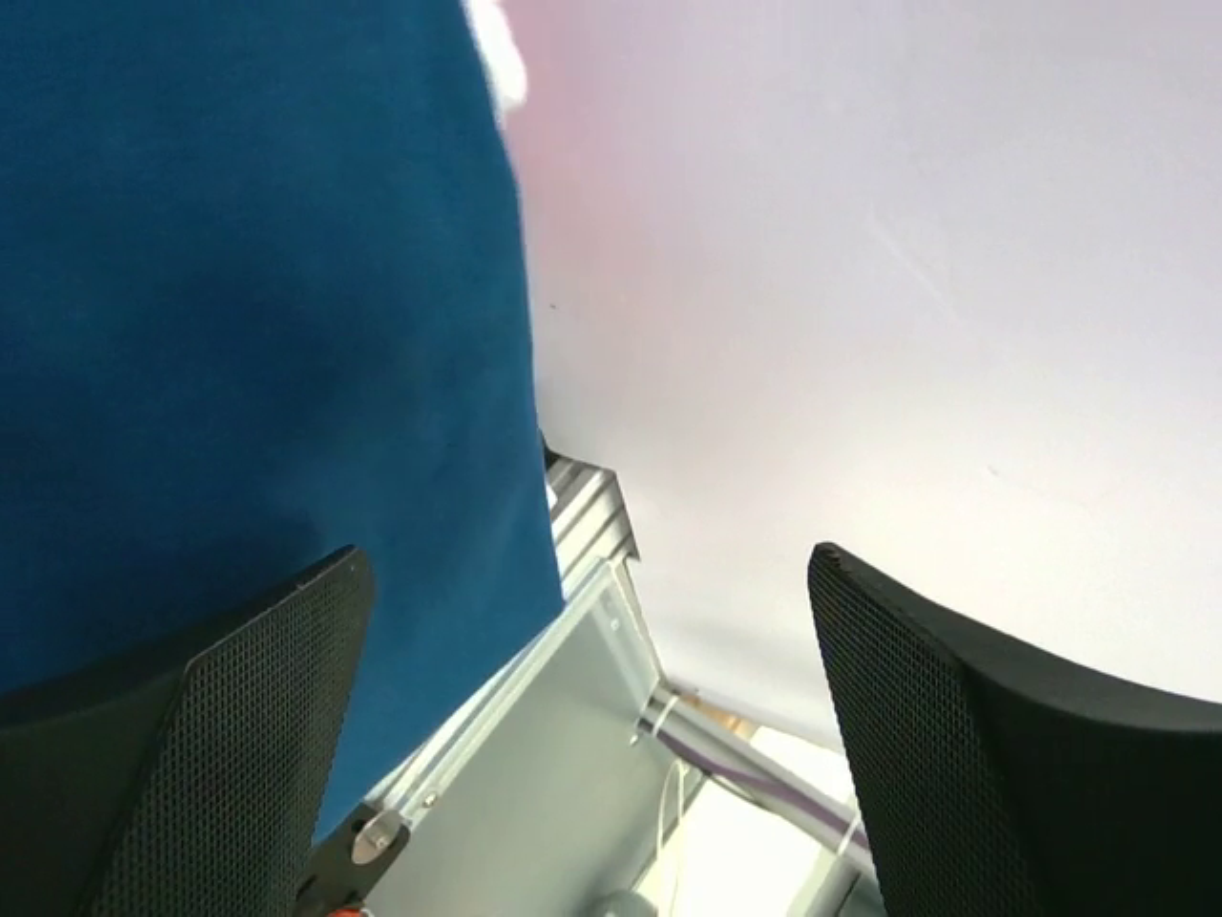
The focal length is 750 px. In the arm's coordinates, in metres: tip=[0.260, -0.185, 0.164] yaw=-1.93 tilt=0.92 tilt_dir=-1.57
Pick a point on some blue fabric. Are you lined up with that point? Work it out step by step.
Blue fabric: at (264, 335)
Going straight down, the gripper lands at: (424, 473)
Gap right in the picture ~ -0.029 m
Gap up in the picture ~ 0.046 m
Picture right, in the arm's axes = (cos(yaw), sin(yaw)) = (cos(-1.93), sin(-1.93)) = (-0.352, -0.936)
Picture up, in the arm's axes = (-sin(yaw), cos(yaw)) = (0.936, -0.352)
Move = gap right * picture right + gap up * picture up = -0.029 * (-0.352, -0.936) + 0.046 * (0.936, -0.352) = (0.053, 0.011) m
Target = tip + move = (0.260, -0.185) + (0.053, 0.011) = (0.313, -0.174) m
Length of the move = sqrt(0.053**2 + 0.011**2) = 0.054 m
Lined up (within 0.02 m)? 0.054 >= 0.02, so no
